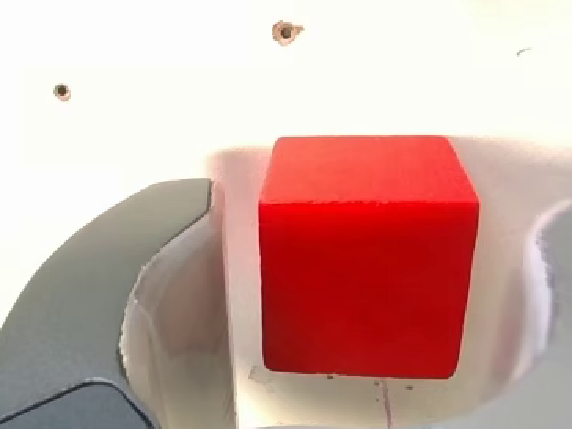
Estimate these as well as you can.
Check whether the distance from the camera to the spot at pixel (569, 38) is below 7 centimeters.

No

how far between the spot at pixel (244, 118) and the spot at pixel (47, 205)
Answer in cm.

About 6.0 centimeters

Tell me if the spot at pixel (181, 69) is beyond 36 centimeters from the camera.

No

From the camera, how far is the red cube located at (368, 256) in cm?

About 11.3 centimeters

